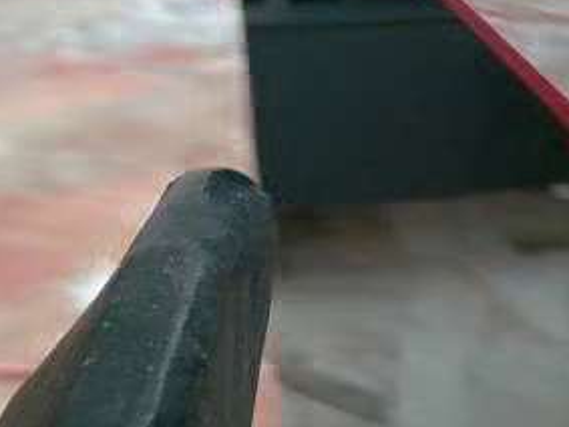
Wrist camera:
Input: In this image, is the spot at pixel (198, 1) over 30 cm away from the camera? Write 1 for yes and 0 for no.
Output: 1
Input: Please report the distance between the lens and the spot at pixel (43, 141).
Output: Roughly 43.3 cm
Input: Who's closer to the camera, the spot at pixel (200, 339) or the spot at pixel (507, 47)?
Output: The spot at pixel (200, 339)
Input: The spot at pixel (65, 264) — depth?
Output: Roughly 32.5 cm
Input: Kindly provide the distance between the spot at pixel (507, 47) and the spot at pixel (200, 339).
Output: Roughly 53.1 cm
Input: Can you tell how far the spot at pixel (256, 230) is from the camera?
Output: Roughly 9.3 cm
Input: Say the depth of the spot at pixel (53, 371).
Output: Roughly 6.8 cm
